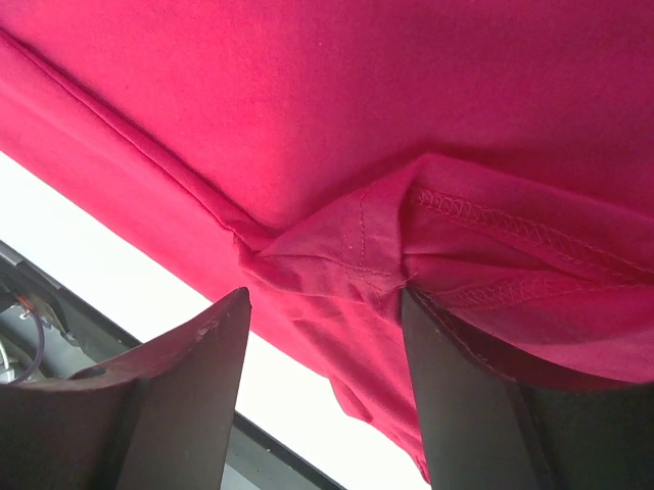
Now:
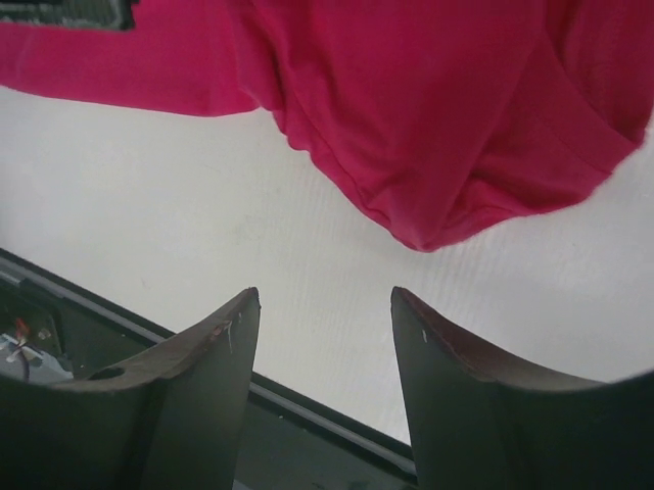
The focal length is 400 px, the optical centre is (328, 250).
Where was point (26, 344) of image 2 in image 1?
[32, 314]
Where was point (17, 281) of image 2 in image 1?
[14, 263]
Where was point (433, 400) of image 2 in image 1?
on the gripper
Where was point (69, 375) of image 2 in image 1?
[77, 345]
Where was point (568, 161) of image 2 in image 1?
hidden
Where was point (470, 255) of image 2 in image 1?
hidden
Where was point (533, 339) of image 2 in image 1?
out of view
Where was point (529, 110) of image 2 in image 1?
hidden
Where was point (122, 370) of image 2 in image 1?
on the gripper
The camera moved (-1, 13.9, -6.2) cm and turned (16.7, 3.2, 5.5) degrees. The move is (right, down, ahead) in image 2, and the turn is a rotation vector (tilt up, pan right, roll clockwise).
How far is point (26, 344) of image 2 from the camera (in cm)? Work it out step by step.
In image 1: (32, 314)
Lens distortion: small
Corrected for the turn = (32, 314) rotated by (-16.7, -3.2, -5.5) degrees = (-26, 485)
Shift in y = 485 - 344 = 141 px
Pixels from centre = 485 - 250 = 235 px
Depth = (focal length * move down - pixels from centre * move ahead) / shift = (400 * 13.9 - 235 * (-6.2)) / 141 = (5560 - (-1457)) / 141 = 7017 / 141 = 49.8 cm
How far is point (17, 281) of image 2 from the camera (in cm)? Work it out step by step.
In image 1: (14, 263)
Lens distortion: small
Corrected for the turn = (14, 263) rotated by (-16.7, -3.2, -5.5) degrees = (-38, 424)
Shift in y = 424 - 281 = 143 px
Pixels from centre = 424 - 250 = 174 px
Depth = (focal length * move down - pixels from centre * move ahead) / shift = (400 * 13.9 - 174 * (-6.2)) / 143 = (5560 - (-1078.8)) / 143 = 6638.8 / 143 = 46.4 cm
